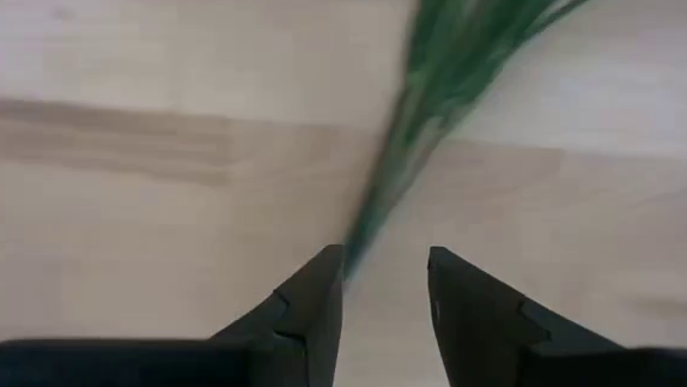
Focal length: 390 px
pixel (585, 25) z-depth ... 14.8cm
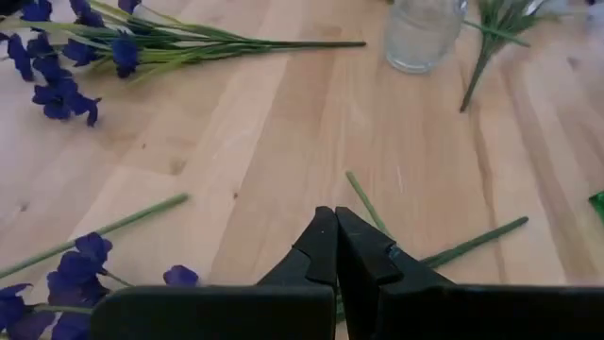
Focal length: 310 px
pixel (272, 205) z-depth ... 21.7cm
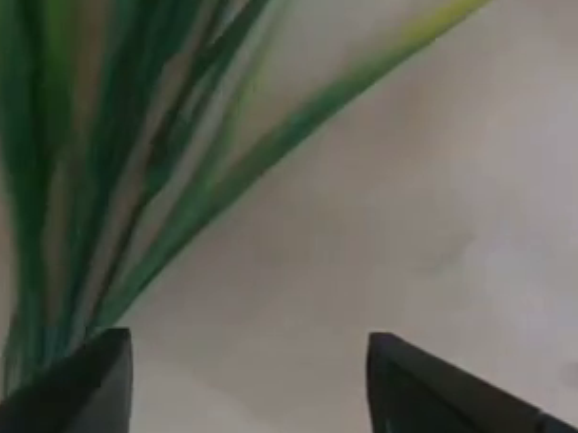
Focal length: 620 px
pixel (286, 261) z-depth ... 12.2cm
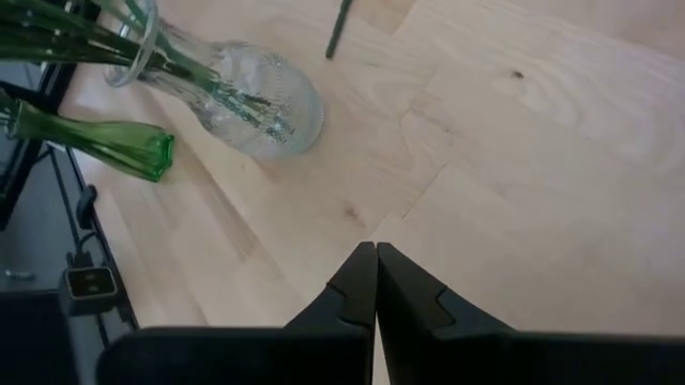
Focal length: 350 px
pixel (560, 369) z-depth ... 3.5cm
